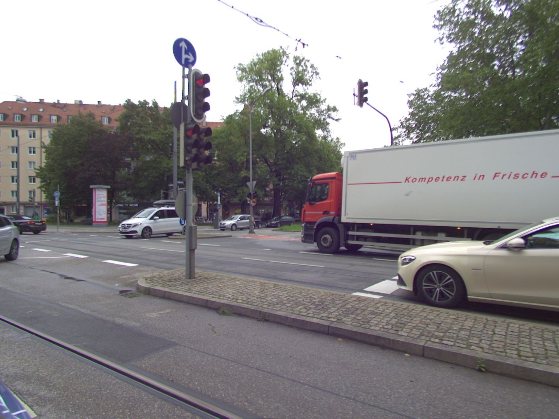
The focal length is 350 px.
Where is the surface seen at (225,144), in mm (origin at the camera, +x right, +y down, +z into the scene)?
(-7751, -9034, 49153)

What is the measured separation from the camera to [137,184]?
1642 inches

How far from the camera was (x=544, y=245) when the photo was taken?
488cm

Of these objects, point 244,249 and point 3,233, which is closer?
point 3,233

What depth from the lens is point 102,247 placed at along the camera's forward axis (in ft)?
48.5

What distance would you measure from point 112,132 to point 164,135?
19.5 ft

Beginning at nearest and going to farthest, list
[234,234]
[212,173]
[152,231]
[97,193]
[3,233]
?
[3,233] → [152,231] → [234,234] → [97,193] → [212,173]

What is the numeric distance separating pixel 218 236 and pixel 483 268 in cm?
1844

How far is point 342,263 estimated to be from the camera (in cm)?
1001

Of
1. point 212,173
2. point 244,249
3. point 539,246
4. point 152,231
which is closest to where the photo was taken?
point 539,246

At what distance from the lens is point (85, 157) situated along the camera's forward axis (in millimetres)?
38784

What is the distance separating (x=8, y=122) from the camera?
64.9m

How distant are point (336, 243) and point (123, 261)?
24.1ft

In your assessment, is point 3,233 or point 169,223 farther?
point 169,223

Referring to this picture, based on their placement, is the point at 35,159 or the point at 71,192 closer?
the point at 71,192

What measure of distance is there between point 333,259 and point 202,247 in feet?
22.0

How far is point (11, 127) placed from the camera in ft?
210

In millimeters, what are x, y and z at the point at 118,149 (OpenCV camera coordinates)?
(-19534, -7012, 41504)

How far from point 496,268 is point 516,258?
29 cm

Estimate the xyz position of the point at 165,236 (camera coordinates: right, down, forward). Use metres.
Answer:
(-7.43, 1.73, 22.34)

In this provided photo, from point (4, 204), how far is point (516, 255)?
80.5 meters

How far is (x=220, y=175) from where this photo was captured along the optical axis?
48.7 m

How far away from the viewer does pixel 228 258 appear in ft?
35.9
